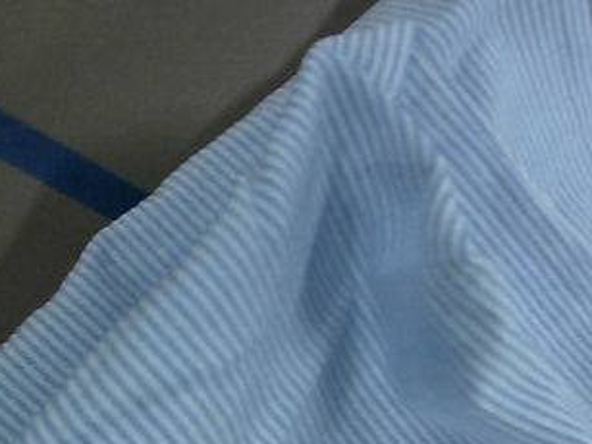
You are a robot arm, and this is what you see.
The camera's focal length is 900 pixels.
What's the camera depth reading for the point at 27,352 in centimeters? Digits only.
17.7
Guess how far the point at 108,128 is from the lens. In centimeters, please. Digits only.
20.7
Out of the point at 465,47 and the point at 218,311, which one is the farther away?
point at 465,47
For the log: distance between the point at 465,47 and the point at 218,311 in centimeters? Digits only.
8.8
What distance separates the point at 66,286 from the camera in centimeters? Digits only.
18.4
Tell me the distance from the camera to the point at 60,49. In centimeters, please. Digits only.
20.4
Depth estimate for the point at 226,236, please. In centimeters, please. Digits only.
17.6
